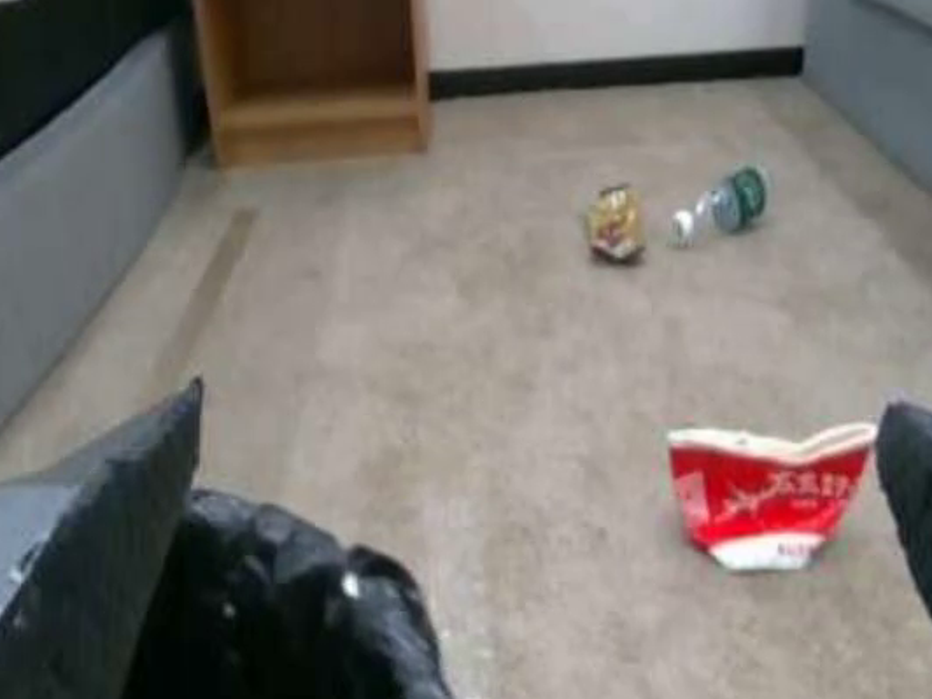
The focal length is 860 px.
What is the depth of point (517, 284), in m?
1.151
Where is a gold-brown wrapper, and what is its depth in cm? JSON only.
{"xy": [612, 223], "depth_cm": 125.1}
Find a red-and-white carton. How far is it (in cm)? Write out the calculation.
Position in the image: (764, 493)
Edge pixels: (676, 501), (855, 495)
Span in pixels = √((855 - 676)² + (501 - 495)²) = 179 px
Physical span ≈ 14.7 cm
Distance = focal length · physical span / span in pixels = 860 · 14.7 / 179 = 70.6 cm
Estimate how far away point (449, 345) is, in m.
1.031
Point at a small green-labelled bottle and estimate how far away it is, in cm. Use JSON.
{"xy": [726, 207], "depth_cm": 121.7}
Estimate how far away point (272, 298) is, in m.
1.161
